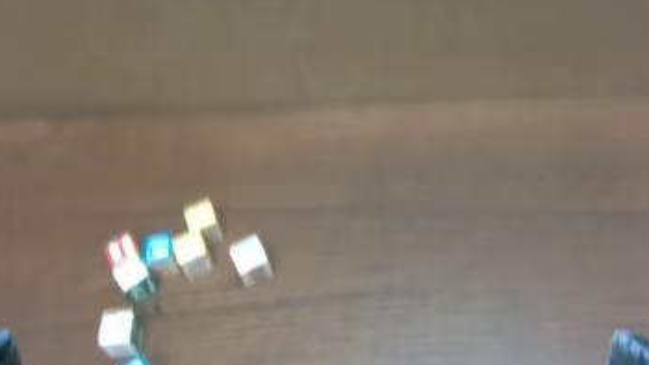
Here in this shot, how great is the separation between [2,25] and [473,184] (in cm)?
60.2

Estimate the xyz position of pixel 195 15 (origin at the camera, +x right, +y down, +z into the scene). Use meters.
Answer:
(-0.148, -0.192, 0.677)

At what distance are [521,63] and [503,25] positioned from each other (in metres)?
0.058

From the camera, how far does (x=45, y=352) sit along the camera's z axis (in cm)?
59.7

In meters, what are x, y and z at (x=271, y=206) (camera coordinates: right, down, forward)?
(-0.059, 0.026, 0.668)

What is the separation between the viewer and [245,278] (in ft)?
1.949

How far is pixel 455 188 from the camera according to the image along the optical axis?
642mm

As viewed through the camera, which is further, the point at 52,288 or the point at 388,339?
the point at 52,288

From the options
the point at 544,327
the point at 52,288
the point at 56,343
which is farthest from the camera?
the point at 52,288

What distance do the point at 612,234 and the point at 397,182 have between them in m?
0.215

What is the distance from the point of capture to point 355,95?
2.423 feet

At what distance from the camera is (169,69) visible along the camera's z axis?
747mm

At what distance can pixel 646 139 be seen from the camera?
0.638 metres

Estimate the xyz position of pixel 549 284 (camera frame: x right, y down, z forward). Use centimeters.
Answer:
(20.4, 9.2, 55.6)

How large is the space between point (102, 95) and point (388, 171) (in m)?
0.408

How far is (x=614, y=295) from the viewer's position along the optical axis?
1.766ft

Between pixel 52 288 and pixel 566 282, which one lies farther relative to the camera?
pixel 52 288

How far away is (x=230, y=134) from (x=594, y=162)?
0.420 m

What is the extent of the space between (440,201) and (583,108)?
0.674ft

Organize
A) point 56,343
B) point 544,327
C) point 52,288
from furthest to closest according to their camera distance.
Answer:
point 52,288 → point 56,343 → point 544,327

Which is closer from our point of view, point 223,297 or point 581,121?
point 223,297

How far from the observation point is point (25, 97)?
2.723 feet

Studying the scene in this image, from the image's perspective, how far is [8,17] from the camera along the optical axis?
72.0 centimetres
